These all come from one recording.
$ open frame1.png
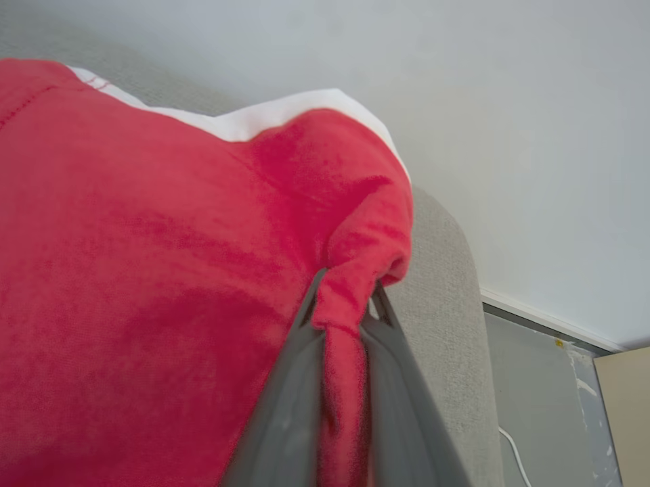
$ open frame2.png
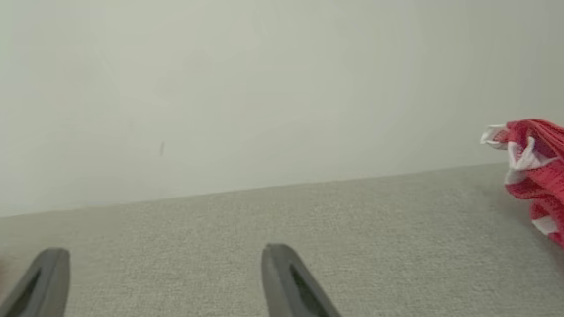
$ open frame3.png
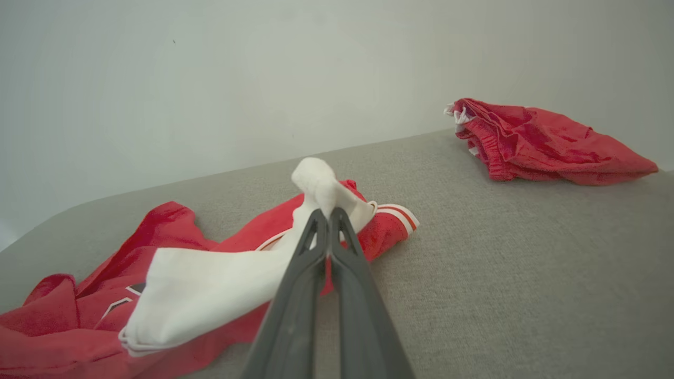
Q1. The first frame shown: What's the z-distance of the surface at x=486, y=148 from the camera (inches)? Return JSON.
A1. {"value_in": 15.6}

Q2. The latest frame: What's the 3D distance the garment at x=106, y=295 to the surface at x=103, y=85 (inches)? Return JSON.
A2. {"value_in": 23.8}

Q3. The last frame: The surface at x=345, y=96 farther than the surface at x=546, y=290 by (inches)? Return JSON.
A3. {"value_in": 15.7}

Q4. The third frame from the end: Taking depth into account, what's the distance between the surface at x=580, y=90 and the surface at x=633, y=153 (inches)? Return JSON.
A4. {"value_in": 4.9}

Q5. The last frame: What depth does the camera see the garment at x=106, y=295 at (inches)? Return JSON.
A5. {"value_in": 9.5}

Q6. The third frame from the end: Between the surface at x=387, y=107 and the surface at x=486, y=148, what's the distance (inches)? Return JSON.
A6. {"value_in": 5.2}

